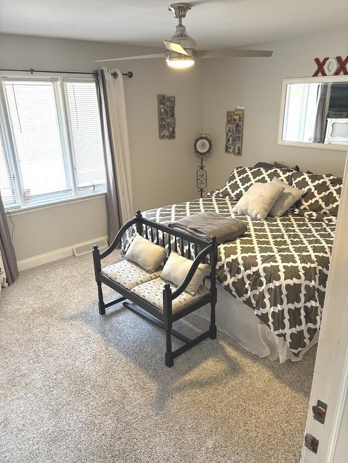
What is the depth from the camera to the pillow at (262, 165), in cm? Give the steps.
Edge pixels: (254, 165), (274, 165)
Physical size across the view ~ 25.3 cm
Size in pixels = 274 - 254 = 20 px
Focal length ~ 340 px
Depth = focal length * physical size / size in pixels = 340 * 25.3 / 20 = 430.1 cm
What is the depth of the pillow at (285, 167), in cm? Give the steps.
Edge pixels: (273, 163), (299, 169)
Physical size across the view ~ 33.4 cm
Size in pixels = sqrt((299 - 273)**2 + (169 - 163)**2) = 27 px
Depth = focal length * physical size / size in pixels = 340 * 33.4 / 27 = 420.6 cm
